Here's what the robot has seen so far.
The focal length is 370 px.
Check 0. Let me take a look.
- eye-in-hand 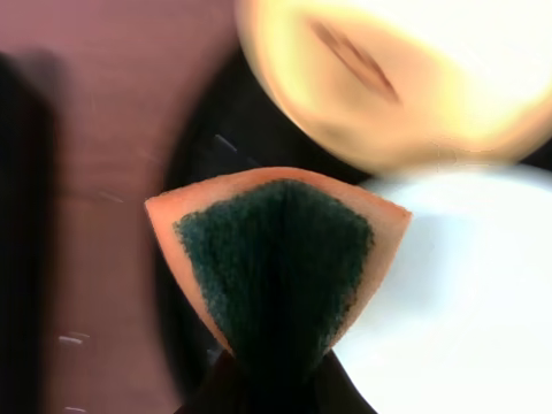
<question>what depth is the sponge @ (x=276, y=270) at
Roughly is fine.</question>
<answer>74mm or so.</answer>
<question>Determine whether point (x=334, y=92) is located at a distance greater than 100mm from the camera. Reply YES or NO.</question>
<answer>YES.</answer>
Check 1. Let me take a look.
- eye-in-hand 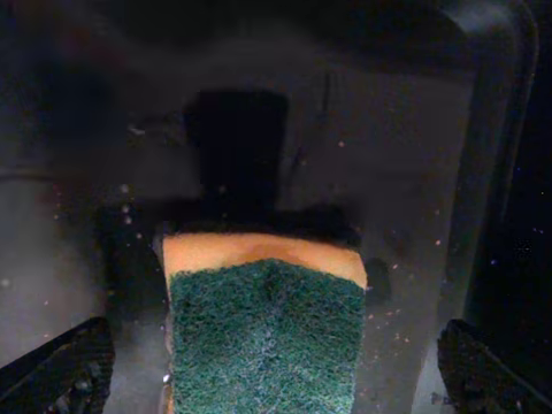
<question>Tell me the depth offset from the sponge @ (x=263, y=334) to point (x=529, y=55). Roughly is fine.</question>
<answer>Looks like 21mm.</answer>
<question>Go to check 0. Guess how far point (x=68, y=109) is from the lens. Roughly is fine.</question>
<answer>238mm.</answer>
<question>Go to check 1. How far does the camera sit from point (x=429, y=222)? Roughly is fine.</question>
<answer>The camera is 118mm from point (x=429, y=222).</answer>
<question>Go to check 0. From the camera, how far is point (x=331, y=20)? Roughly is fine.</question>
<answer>211mm, roughly.</answer>
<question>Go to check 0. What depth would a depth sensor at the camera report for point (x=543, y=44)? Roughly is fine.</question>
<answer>Looks like 192mm.</answer>
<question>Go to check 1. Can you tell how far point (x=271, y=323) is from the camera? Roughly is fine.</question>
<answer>Roughly 89mm.</answer>
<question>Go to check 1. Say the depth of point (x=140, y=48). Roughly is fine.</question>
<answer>The depth is 99mm.</answer>
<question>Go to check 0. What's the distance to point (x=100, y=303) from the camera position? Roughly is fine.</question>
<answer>Roughly 207mm.</answer>
